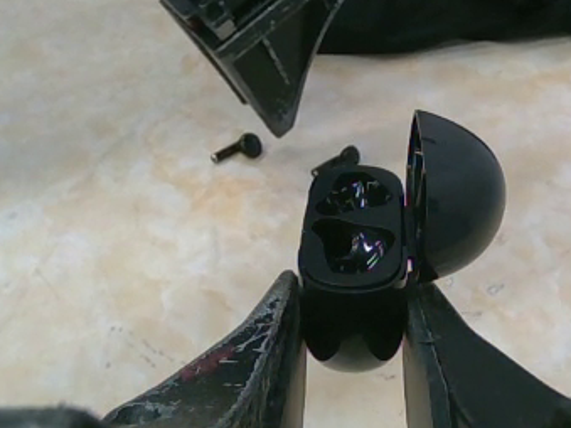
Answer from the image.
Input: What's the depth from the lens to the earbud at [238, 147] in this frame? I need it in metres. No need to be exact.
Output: 0.44
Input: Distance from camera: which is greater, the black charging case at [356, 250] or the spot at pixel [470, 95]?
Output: spot at pixel [470, 95]
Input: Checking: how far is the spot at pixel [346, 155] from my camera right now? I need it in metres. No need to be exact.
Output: 0.42
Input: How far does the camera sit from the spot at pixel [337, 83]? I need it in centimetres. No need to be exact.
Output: 49
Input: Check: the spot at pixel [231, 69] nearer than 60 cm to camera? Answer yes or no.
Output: Yes
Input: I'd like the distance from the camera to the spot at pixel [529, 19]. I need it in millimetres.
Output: 502
